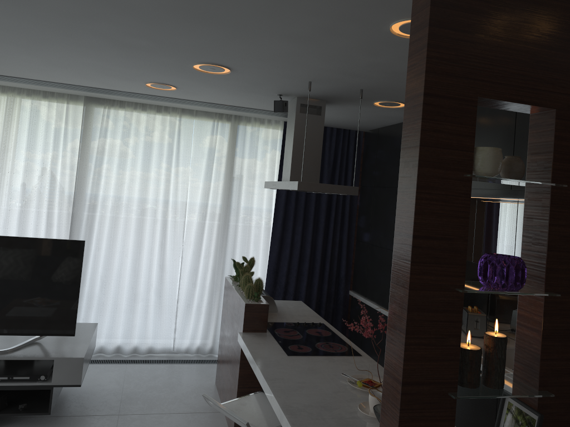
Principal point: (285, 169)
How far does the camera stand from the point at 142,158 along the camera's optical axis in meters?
5.05

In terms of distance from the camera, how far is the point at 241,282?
3.69 m

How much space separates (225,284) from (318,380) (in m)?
1.87

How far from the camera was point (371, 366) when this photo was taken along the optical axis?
3.02 m

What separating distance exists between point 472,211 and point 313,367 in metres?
2.19

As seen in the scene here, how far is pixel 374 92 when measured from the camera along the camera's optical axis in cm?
354

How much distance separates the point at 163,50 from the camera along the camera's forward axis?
2.93 meters

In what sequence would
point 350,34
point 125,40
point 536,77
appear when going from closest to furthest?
point 536,77 < point 350,34 < point 125,40

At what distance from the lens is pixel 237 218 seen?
529 centimetres

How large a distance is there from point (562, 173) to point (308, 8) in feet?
3.82

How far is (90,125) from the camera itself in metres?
4.92

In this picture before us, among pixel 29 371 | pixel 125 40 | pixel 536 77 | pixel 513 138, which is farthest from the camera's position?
pixel 29 371

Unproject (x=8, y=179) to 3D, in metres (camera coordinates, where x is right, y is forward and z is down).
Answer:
(-2.68, 4.77, 0.09)

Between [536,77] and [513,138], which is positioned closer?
[536,77]

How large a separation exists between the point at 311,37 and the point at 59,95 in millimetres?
3379

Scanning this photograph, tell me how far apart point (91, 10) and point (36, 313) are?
92.4 inches

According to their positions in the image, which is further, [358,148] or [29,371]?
[358,148]

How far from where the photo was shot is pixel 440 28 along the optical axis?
4.60 ft

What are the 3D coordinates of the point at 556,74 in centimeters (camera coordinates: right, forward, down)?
(83, 150, -29)

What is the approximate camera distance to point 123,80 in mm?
3929

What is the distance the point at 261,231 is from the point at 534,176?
3990 millimetres

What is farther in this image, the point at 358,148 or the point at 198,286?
the point at 358,148

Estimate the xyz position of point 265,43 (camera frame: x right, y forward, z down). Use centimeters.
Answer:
(-10, 261, -67)
